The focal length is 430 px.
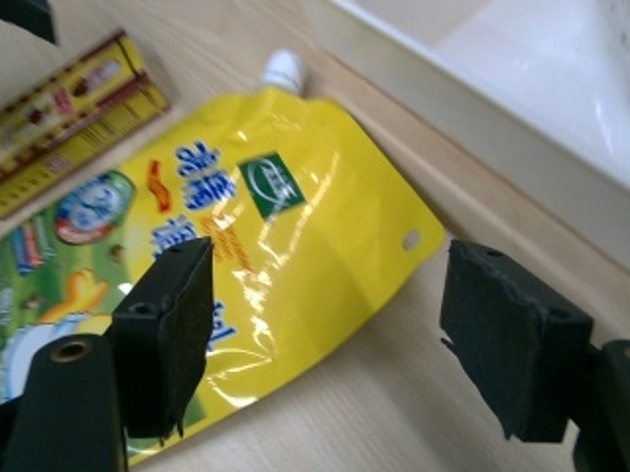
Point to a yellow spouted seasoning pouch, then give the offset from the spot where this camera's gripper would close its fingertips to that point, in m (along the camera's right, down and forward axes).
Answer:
(319, 248), offset (0.000, -0.002, 0.049)

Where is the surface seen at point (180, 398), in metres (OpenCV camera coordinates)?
(-0.024, 0.029, 0.074)

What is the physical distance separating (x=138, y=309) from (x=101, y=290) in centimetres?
11.8

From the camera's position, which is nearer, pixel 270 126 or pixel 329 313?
pixel 329 313

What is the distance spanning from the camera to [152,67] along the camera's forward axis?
0.26 meters

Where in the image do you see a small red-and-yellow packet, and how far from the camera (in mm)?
(62,118), 225 mm

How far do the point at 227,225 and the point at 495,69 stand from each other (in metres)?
0.14

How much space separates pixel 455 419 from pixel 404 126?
12.0 centimetres

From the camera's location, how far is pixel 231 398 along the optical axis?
0.475 feet

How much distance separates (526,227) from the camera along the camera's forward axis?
16.0 cm

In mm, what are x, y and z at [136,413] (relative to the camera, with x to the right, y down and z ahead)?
(-30, 30, 69)

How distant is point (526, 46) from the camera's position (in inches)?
7.63

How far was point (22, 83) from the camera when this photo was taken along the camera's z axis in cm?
29.8

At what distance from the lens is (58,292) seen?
0.576 ft

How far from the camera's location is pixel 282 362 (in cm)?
14.5

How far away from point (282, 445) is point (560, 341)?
0.364 feet

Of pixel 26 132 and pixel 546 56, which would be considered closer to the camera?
pixel 546 56

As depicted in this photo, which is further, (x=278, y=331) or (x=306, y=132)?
(x=306, y=132)

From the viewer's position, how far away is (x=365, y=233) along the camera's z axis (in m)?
0.15
